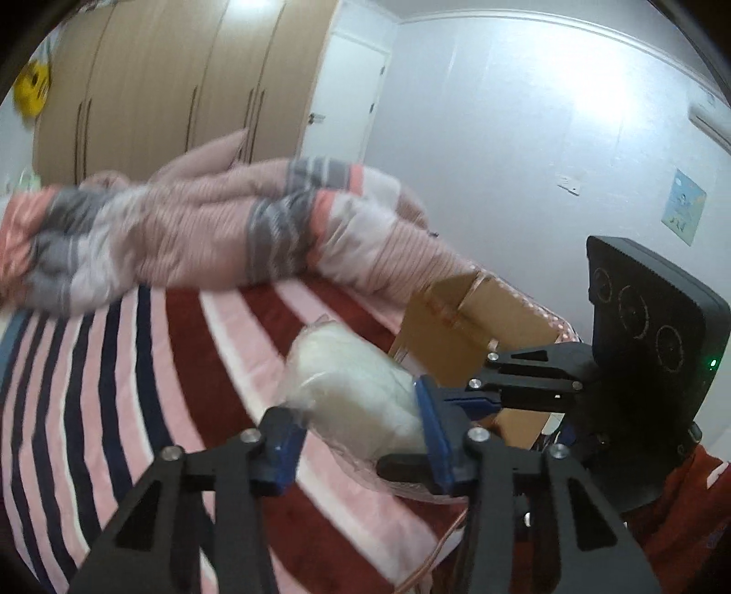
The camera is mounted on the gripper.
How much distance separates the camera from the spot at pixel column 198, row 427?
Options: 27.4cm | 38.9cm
27.4cm
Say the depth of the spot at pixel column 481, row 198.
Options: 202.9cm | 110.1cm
202.9cm
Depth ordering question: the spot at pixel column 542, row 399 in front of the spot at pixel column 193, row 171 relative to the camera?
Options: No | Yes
Yes
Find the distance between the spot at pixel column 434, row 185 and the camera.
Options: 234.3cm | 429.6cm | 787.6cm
234.3cm
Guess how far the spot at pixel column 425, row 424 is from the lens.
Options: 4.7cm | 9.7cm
9.7cm
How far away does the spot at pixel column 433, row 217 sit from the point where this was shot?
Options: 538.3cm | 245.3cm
245.3cm
